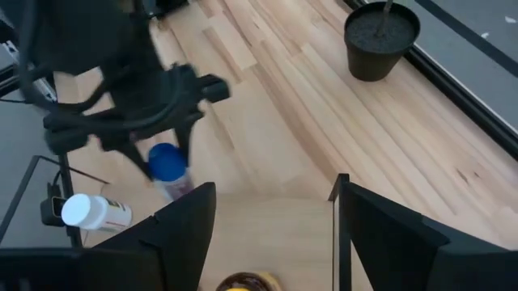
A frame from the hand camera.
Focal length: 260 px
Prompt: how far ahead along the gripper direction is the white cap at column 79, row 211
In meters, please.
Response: Roughly 0.206 metres

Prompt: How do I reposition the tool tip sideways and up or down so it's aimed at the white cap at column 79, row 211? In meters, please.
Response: 0.253 metres to the left / 0.151 metres down

